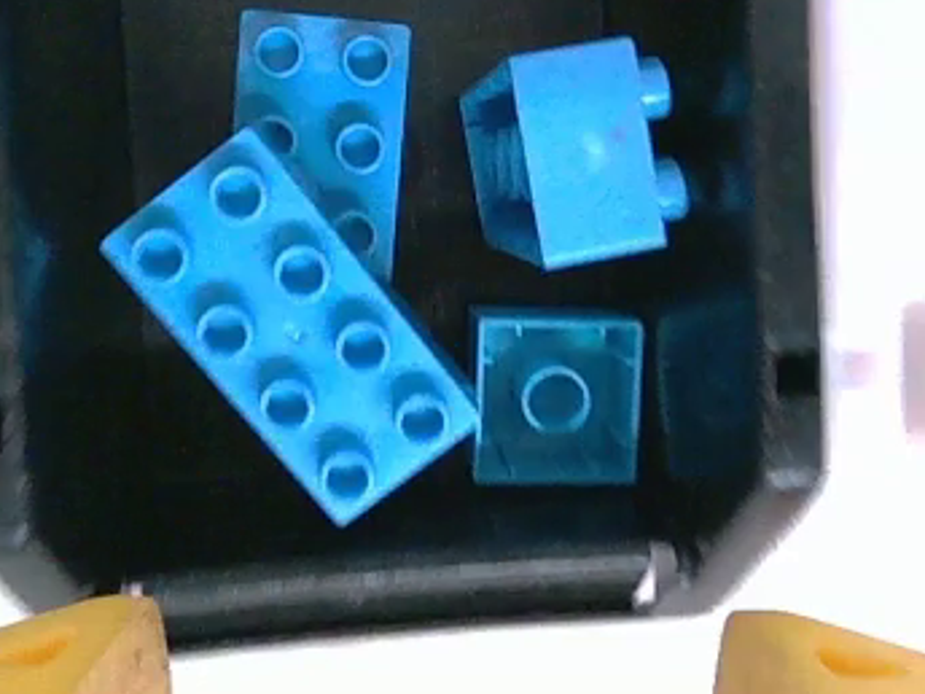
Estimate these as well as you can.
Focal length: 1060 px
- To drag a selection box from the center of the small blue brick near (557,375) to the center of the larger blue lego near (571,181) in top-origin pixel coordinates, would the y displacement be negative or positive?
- negative
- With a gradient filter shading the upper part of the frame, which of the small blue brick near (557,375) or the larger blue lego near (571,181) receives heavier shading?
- the larger blue lego
